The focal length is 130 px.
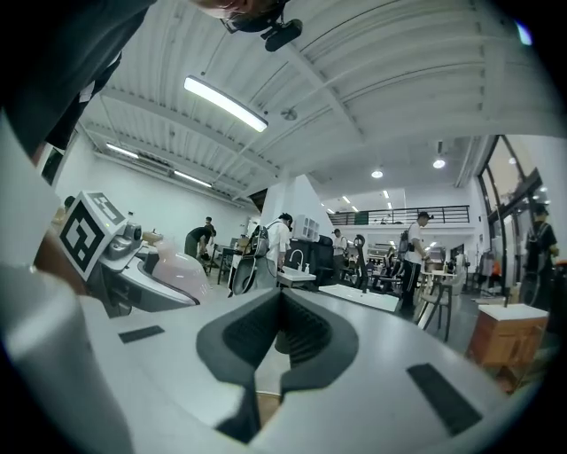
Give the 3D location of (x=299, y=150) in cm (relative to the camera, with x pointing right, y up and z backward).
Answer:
(25.5, 134.9, -227.4)

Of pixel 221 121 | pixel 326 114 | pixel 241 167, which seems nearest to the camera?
pixel 326 114

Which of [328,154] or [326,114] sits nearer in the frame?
[326,114]

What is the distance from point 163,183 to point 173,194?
532 mm

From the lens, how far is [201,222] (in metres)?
4.36

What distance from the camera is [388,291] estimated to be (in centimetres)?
120.7

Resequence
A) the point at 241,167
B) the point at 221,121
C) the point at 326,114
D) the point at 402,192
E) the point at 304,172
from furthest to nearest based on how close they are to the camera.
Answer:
the point at 402,192
the point at 241,167
the point at 304,172
the point at 221,121
the point at 326,114

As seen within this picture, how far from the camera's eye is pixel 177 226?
382.8 cm

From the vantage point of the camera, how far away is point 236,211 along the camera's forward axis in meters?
5.23

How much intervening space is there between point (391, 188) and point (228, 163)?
6.88m

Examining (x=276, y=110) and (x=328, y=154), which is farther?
(x=328, y=154)

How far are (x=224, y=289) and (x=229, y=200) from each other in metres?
3.25

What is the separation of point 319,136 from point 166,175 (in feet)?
15.37

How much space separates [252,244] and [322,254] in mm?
1166

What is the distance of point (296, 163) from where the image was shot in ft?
8.21

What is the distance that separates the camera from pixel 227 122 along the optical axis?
5.937ft

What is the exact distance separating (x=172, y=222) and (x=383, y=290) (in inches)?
218.26

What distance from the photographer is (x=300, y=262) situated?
198.9 cm

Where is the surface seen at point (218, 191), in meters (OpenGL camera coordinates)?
(-2.462, 1.164, -4.562)

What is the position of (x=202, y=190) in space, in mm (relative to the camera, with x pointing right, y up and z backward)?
(-2919, 1177, -4208)

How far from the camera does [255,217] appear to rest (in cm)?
509.6

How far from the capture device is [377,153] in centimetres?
420.4
